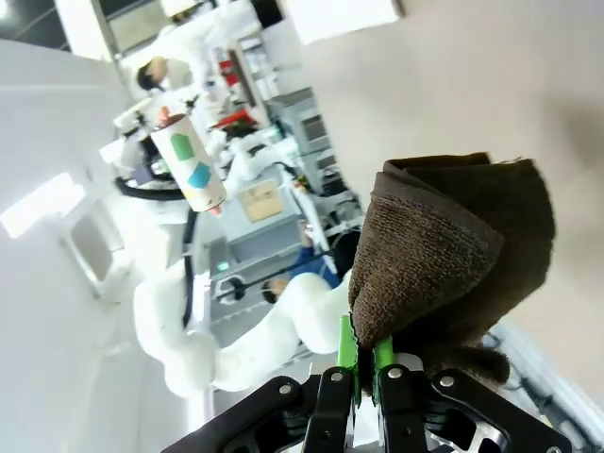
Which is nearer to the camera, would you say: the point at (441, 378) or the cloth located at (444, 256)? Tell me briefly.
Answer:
The point at (441, 378), I think.
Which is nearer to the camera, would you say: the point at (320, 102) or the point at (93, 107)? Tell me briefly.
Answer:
The point at (320, 102), I think.
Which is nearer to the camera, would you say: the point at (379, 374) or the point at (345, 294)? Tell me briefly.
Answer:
The point at (379, 374), I think.
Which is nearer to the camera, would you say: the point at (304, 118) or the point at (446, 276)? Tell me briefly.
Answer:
The point at (446, 276), I think.
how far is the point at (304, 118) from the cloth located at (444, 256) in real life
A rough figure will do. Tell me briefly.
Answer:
Looks like 78 inches.
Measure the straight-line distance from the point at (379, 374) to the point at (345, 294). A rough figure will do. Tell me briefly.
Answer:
24 inches
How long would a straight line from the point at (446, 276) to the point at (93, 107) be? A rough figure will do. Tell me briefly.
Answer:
It's about 183 inches.
